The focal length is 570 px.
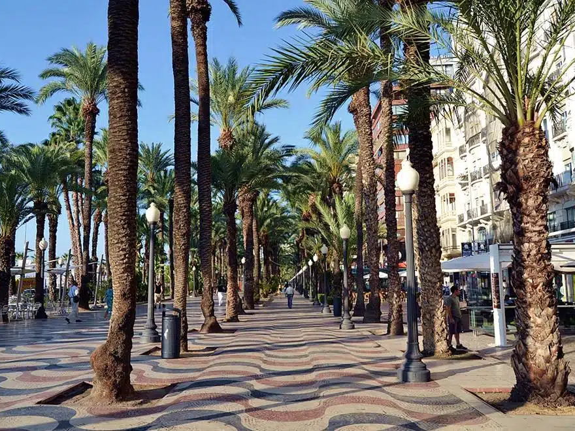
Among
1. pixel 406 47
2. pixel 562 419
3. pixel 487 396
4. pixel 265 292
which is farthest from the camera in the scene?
pixel 265 292

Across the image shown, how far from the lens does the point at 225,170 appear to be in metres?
26.5

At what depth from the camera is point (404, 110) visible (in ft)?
39.0

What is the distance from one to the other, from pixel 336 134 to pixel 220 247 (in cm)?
4424

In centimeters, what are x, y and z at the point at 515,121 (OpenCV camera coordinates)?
(335, -138, 838)

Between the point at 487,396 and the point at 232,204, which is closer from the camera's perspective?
the point at 487,396

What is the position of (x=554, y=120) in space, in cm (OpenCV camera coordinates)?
(537, -191, 1149)

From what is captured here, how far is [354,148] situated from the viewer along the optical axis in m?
36.6

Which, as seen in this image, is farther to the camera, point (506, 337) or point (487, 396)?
point (506, 337)

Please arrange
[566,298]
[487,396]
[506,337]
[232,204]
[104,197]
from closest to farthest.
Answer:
1. [487,396]
2. [506,337]
3. [232,204]
4. [566,298]
5. [104,197]

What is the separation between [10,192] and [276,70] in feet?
76.3

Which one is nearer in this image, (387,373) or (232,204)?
(387,373)

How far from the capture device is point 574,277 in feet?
108

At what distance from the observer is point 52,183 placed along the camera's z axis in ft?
106

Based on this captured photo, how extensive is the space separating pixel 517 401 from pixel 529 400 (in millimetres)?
226

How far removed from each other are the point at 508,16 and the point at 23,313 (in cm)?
2645

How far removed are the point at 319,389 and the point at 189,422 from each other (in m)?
2.60

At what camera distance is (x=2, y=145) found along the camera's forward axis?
30910 mm

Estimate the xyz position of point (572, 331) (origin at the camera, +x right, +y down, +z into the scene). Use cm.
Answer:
(859, 350, 1725)

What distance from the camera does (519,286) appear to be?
803cm

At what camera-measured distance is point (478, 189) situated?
153 feet

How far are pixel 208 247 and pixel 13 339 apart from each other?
21.0 ft

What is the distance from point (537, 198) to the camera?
8031mm
